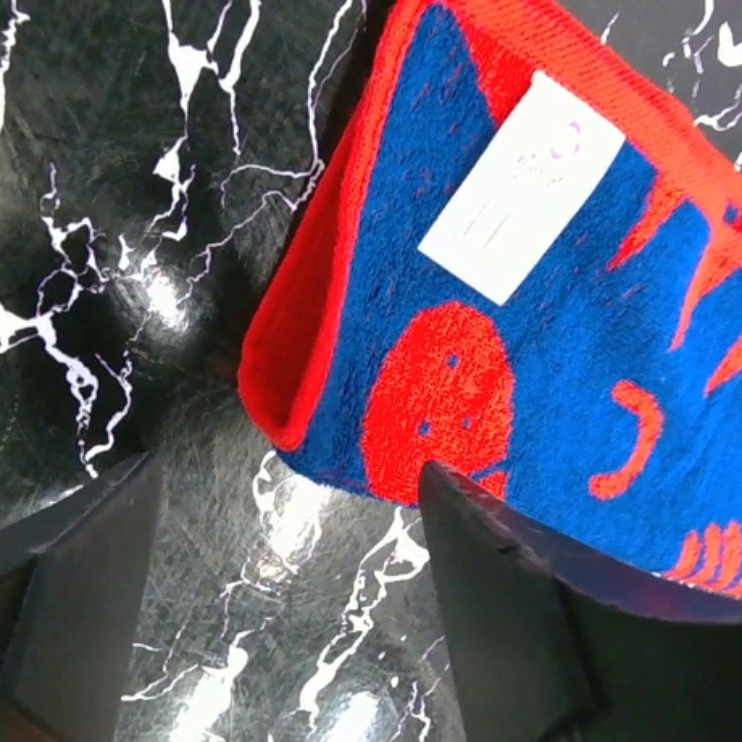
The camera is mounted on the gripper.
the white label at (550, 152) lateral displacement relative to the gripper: Right 2.5in
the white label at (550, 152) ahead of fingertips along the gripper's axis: 2.4in
